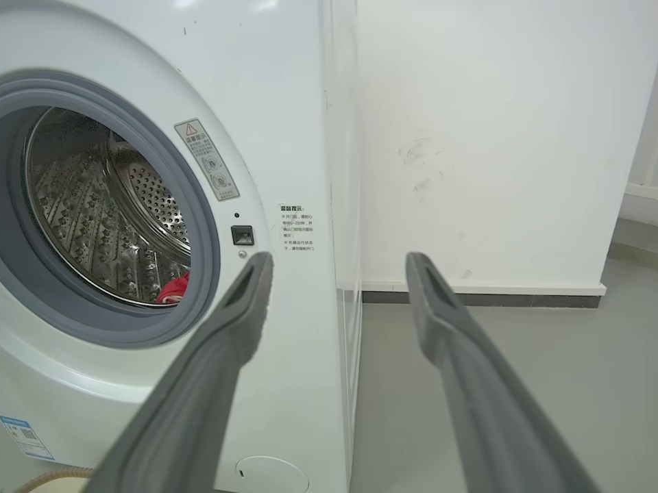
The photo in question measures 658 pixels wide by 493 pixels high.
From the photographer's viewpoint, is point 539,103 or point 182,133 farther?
point 539,103

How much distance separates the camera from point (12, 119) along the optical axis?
37.3 cm

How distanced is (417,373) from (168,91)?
2.458 ft

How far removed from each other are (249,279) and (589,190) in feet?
3.29

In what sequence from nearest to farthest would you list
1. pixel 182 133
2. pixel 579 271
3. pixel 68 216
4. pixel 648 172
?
pixel 182 133 < pixel 68 216 < pixel 579 271 < pixel 648 172

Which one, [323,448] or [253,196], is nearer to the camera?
[253,196]

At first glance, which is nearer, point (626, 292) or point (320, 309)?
point (320, 309)

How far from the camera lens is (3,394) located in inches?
20.72

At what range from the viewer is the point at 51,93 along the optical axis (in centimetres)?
32.0

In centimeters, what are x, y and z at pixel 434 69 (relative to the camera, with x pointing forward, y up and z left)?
(77.1, 41.3, -24.4)

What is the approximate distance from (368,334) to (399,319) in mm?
113

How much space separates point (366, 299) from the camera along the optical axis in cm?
105.7

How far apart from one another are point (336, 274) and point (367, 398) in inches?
19.60

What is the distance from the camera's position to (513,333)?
0.89m

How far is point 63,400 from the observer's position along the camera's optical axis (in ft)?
1.66

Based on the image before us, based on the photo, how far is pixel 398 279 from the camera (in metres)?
1.01

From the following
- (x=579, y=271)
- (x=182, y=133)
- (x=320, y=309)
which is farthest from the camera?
(x=579, y=271)

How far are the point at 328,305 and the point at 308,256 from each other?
0.200 ft

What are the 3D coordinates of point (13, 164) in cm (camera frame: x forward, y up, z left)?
(43.8, 10.9, 42.1)

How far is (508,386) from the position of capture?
0.07 meters

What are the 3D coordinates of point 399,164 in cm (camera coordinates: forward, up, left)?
(87.5, 21.4, -18.3)

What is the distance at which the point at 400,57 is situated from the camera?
772 millimetres

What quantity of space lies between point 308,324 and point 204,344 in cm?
30.4
